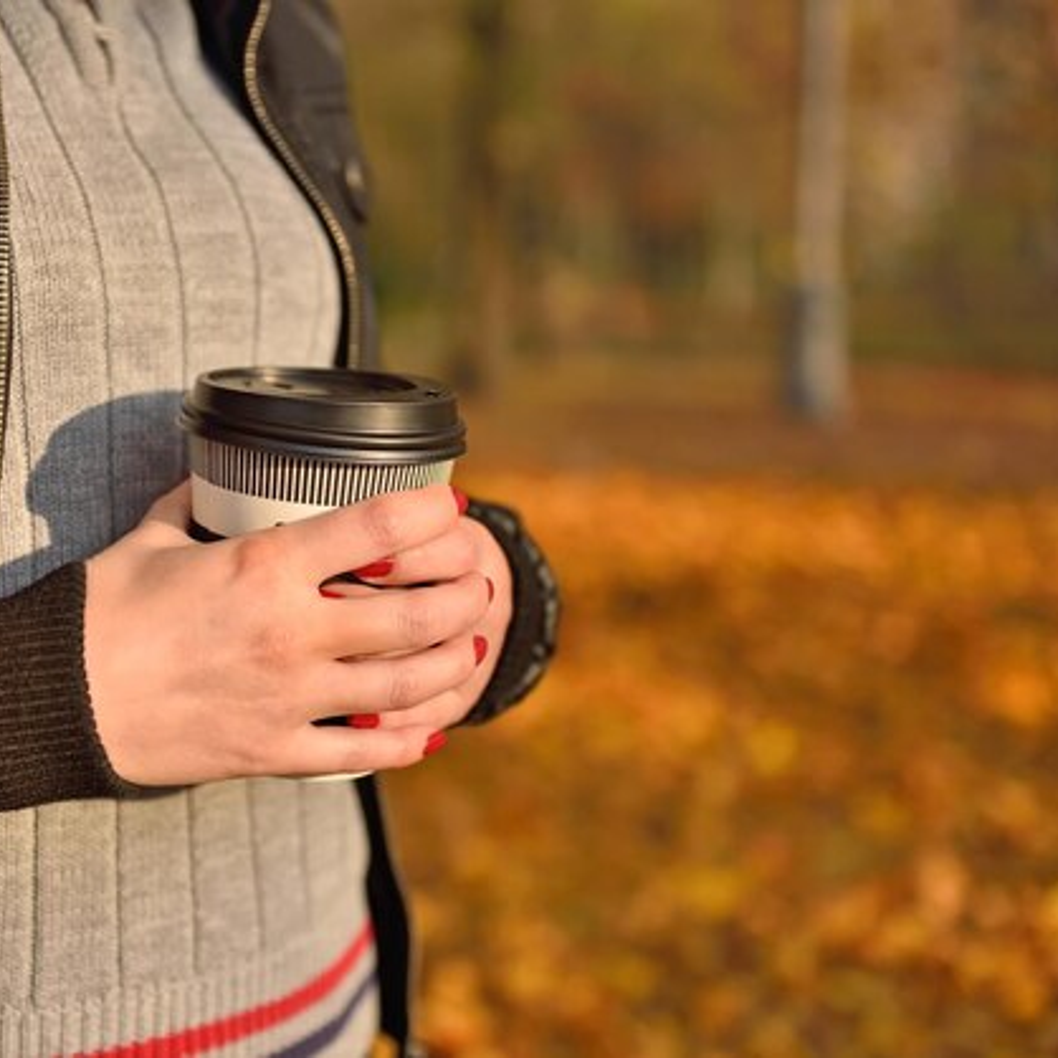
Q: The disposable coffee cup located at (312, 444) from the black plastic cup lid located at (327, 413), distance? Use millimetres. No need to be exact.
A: 11
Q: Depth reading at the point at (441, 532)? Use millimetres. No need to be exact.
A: 731
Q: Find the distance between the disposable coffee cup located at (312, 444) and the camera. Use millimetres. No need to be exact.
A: 730
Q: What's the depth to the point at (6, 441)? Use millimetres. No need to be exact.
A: 795
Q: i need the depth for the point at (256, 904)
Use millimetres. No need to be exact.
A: 858
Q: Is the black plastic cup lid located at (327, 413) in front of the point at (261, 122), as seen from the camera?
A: Yes.
